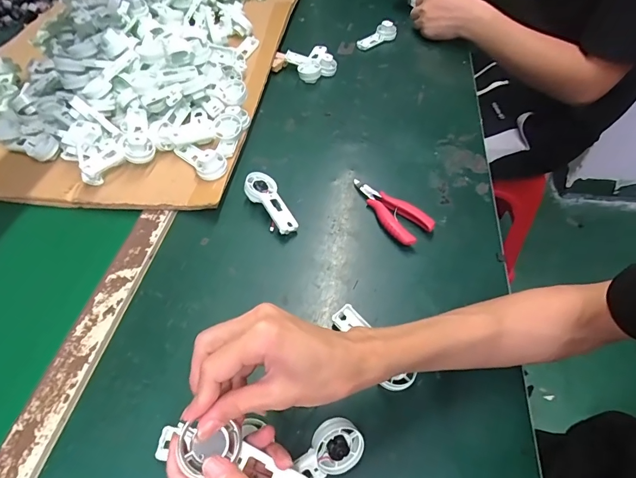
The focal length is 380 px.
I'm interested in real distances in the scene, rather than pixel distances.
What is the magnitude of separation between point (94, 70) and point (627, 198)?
162.3cm

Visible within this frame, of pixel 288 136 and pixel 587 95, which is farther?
pixel 587 95

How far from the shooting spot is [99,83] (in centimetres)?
53.5

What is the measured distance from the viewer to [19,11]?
0.81m

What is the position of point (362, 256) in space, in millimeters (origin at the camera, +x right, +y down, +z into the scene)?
(52, 20, 441)

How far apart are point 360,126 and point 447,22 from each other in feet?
1.05

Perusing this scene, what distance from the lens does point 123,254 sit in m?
0.44

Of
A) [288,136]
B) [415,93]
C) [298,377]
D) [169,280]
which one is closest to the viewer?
[298,377]

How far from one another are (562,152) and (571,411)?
61.6cm

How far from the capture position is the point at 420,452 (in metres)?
0.32

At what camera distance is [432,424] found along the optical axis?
33.0 centimetres

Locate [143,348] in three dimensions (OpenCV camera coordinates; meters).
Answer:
(-0.171, 0.107, 0.373)

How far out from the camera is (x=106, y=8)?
563mm

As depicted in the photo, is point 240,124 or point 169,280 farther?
point 240,124

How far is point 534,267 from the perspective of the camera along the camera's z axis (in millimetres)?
1273

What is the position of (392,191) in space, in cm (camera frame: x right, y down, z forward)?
(9.6, -6.2, 49.3)

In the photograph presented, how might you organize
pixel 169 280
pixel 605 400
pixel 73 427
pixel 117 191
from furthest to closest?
pixel 605 400 → pixel 117 191 → pixel 169 280 → pixel 73 427

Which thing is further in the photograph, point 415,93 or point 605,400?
point 605,400

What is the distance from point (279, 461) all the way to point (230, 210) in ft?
1.02

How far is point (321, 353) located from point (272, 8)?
2.404 feet

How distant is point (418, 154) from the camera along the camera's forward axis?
550 millimetres

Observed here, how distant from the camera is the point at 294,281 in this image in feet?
1.39

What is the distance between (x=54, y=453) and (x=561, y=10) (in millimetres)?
1057
